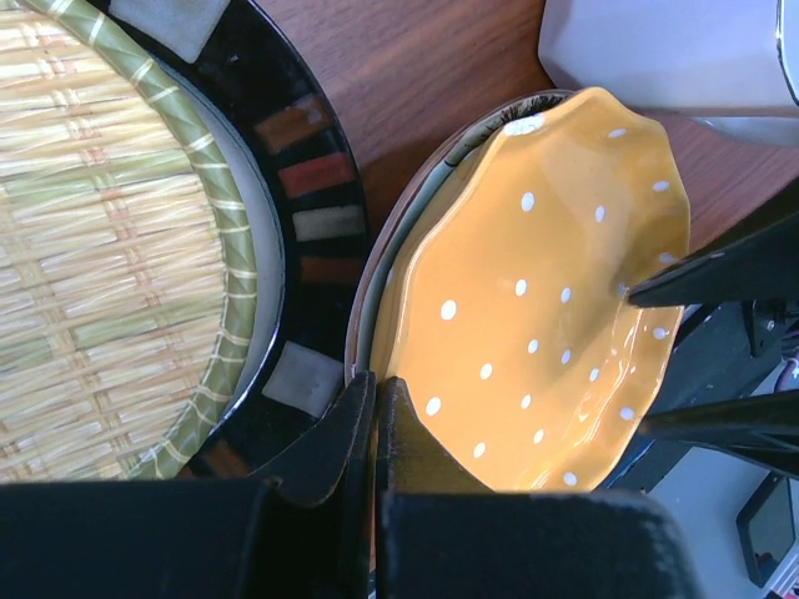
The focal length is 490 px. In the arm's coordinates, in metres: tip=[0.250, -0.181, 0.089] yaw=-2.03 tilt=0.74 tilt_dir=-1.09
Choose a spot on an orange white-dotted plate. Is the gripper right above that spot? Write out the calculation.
Orange white-dotted plate: pixel (526, 358)
Spot straight below the gripper: (317, 329)
Error right in the picture ≈ 0.086 m
Error up in the picture ≈ -0.018 m
Picture right, in the arm's axes = (cos(yaw), sin(yaw)) = (cos(-2.03), sin(-2.03)) = (-0.443, -0.896)
Picture up, in the arm's axes = (-sin(yaw), cos(yaw)) = (0.896, -0.443)
Move = error right × picture right + error up × picture up = 0.086 × (-0.443, -0.896) + (-0.018) × (0.896, -0.443) = (-0.054, -0.069) m
Goal = tip + move = (0.250, -0.181) + (-0.054, -0.069) = (0.196, -0.250) m
Length of the move = √((-0.054)² + (-0.069)²) = 0.088 m
Lined up (within 0.02 m)? 0.088 ≥ 0.02, so no
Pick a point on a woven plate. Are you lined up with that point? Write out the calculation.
Woven plate: pixel (129, 262)
Spot straight below the gripper: (317, 329)
Error right in the picture ≈ -0.063 m
Error up in the picture ≈ 0.035 m
Picture right, in the arm's axes = (cos(yaw), sin(yaw)) = (cos(-2.03), sin(-2.03)) = (-0.443, -0.896)
Picture up, in the arm's axes = (-sin(yaw), cos(yaw)) = (0.896, -0.443)
Move = error right × picture right + error up × picture up = -0.063 × (-0.443, -0.896) + 0.035 × (0.896, -0.443) = (0.059, 0.041) m
Goal = tip + move = (0.250, -0.181) + (0.059, 0.041) = (0.309, -0.140) m
Length of the move = √(0.059² + 0.041²) = 0.072 m
Lined up (within 0.02 m)? 0.072 ≥ 0.02, so no
